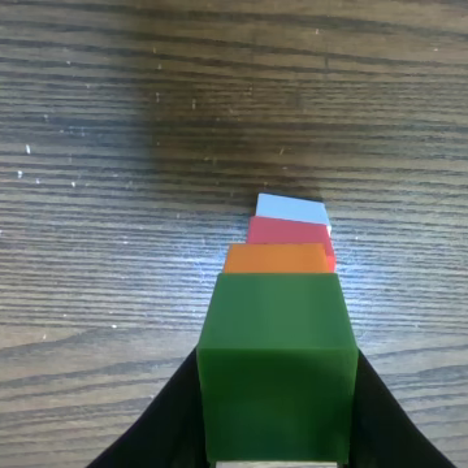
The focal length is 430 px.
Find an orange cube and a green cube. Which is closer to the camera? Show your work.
Orange cube: at (252, 258), depth: about 10.1 cm
Green cube: at (276, 350), depth: about 7.2 cm
Compare the depths: 7.2 < 10.1
Closer to the camera: green cube
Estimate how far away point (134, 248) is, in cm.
17.4
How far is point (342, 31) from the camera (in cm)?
14.6
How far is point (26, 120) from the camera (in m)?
0.156
